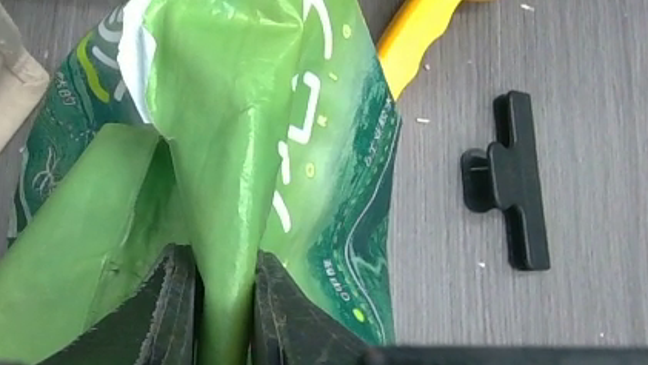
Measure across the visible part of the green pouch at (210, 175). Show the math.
Actual span ≈ 13.3 cm
Edges: (41, 115), (386, 238)
Span in pixels = sqrt((386 - 41)^2 + (238 - 115)^2) = 366 px
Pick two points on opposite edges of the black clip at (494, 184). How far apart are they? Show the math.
Actual span ≈ 4.2 cm
Edges: (464, 188), (539, 179)
Span in pixels = sqrt((539 - 464)^2 + (188 - 179)^2) = 76 px
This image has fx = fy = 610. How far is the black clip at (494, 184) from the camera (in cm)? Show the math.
Distance = focal length * actual span / span in pixels = 610 * 4.2 / 76 = 33.7 cm
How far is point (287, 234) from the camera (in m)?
0.163
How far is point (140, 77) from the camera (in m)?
0.132
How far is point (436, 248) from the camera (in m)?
0.325
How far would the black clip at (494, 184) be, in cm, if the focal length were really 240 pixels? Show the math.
Distance = focal length * actual span / span in pixels = 240 * 4.2 / 76 = 13.3 cm
